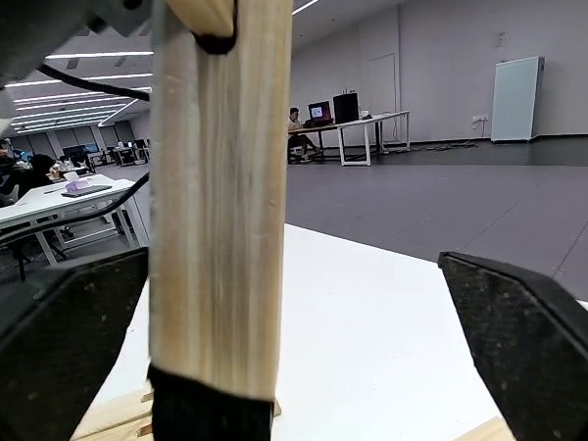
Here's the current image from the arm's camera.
Measured point to point, the surface at <253, 152> and the surface at <238, 122> are 0.008 metres apart.
The estimated depth of the surface at <95, 390> from the camera is 0.068 metres.
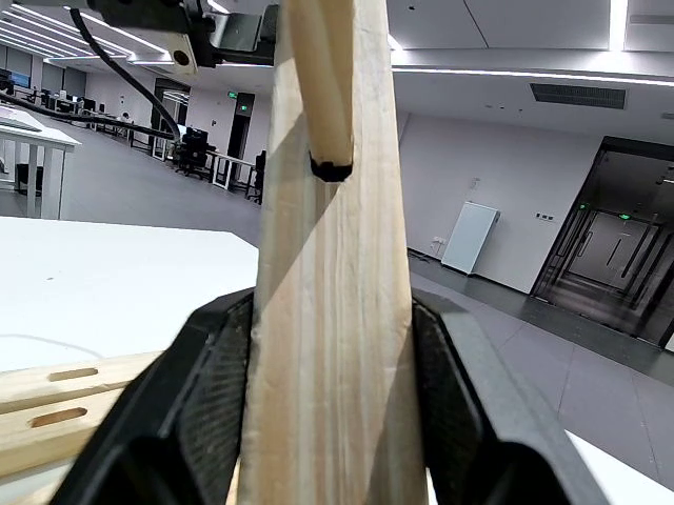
Measured point to point, the surface at <239, 405> and the surface at <356, 251> are 0.047 metres apart.
The estimated depth of the surface at <239, 405> from the camera is 0.073 metres.
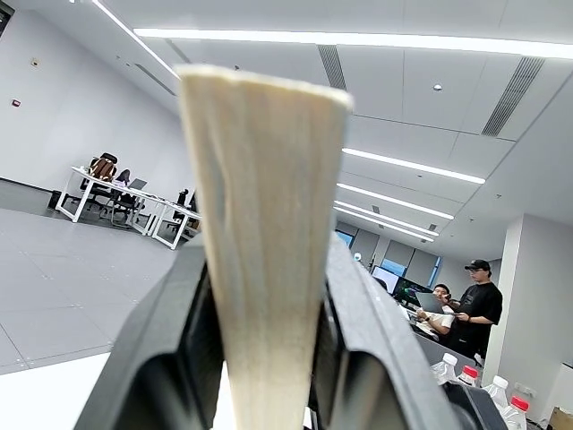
Measured point to point, the surface at <225, 287> and the surface at <231, 339> are 0.015 metres apart.
The estimated depth of the surface at <268, 379> from the camera is 0.073 metres.
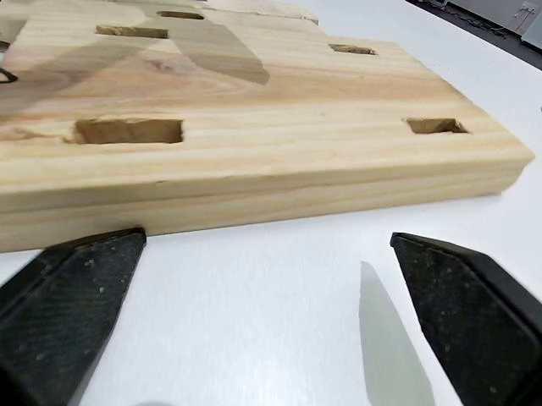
Measured point to point, the surface at <329, 392> and the surface at <153, 308> are 0.061 metres apart.
The estimated depth of the surface at <146, 369> from the camera is 0.076 metres.
